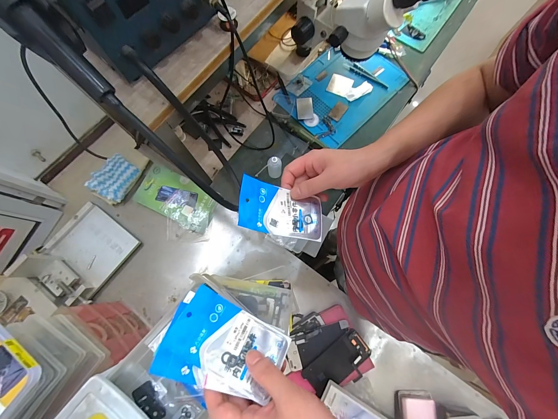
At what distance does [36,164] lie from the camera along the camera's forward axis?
1292mm

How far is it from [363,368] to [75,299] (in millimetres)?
607

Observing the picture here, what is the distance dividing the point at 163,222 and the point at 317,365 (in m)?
0.468

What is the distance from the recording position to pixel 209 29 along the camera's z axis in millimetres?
404

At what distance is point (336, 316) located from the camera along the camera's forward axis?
1.721 ft

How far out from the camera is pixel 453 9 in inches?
30.62

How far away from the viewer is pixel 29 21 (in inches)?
10.07

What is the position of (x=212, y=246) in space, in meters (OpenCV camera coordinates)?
(-0.160, 0.089, 0.585)

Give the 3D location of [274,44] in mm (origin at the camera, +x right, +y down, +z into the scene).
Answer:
(-13, -505, 747)

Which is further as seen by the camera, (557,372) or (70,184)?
(70,184)

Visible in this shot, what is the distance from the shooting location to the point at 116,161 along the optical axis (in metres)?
0.595

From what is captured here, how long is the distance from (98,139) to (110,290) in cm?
110.2

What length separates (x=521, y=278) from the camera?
0.177m

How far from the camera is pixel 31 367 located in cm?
28.0

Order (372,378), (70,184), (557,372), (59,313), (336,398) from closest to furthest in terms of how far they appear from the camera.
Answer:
1. (557,372)
2. (59,313)
3. (336,398)
4. (372,378)
5. (70,184)

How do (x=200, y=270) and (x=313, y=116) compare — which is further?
(x=313, y=116)

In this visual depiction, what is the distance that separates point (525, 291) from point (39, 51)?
51.0 centimetres

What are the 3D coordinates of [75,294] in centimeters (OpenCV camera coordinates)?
(-42.3, 17.6, 50.9)

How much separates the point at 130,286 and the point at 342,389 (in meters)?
0.500

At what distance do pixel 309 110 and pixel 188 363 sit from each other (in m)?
0.662

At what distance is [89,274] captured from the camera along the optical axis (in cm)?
54.6

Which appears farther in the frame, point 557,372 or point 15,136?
point 15,136

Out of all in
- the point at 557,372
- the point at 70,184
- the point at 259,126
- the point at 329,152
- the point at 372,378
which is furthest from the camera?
the point at 70,184
